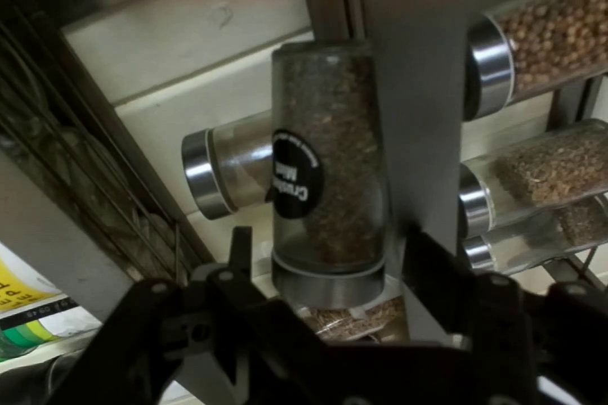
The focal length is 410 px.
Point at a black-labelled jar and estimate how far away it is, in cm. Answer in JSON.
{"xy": [329, 215], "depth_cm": 13.9}
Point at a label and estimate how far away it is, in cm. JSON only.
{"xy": [296, 163], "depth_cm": 13.7}
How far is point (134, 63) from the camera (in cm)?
18.3
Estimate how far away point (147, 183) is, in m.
0.224
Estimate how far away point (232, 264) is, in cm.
13.0
